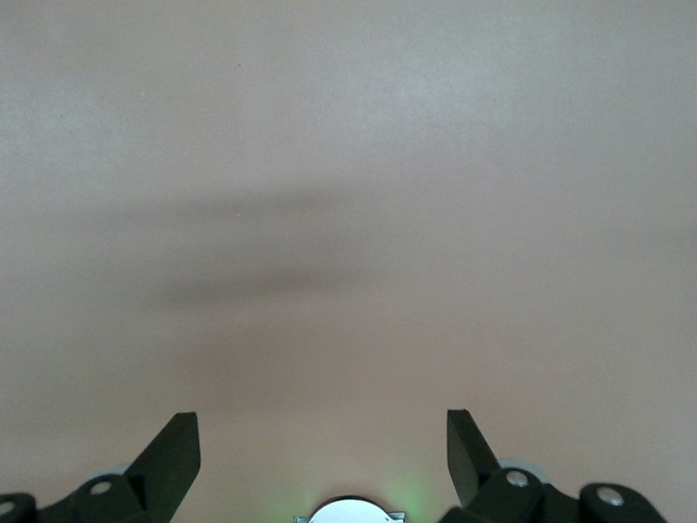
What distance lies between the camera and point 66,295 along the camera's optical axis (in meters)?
0.607

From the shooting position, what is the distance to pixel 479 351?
2.060 ft

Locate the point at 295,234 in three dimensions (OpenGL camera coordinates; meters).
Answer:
(-0.076, 0.039, -0.577)

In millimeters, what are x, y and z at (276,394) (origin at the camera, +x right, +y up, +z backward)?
(-117, -204, -653)

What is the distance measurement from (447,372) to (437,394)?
42 mm

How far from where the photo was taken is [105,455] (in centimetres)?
69.2

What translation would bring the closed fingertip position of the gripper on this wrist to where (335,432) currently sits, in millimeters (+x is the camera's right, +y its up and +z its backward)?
(-14, -210, -508)

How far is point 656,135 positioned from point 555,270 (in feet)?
0.689

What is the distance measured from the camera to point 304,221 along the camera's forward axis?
0.572m

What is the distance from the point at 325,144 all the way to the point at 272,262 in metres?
0.176

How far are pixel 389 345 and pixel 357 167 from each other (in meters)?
0.264

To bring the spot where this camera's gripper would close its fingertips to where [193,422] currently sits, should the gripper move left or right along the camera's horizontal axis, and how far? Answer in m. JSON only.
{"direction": "left", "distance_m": 0.044}

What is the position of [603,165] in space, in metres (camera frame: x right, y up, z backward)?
(0.330, 0.128, -0.547)

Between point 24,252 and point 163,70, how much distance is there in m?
0.327

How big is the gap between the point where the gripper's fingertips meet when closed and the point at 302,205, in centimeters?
42.8

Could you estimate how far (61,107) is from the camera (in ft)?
1.739

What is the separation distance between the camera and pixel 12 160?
550 millimetres

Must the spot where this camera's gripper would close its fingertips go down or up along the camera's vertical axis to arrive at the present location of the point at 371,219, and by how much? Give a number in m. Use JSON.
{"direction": "up", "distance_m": 0.119}

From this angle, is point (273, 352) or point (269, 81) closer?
point (269, 81)

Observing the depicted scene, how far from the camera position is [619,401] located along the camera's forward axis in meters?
0.651

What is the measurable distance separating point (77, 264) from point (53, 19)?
30.9cm

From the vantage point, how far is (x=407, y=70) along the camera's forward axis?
515mm

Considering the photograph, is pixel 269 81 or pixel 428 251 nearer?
pixel 269 81

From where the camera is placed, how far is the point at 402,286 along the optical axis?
0.598 meters

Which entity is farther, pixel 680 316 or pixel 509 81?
pixel 680 316
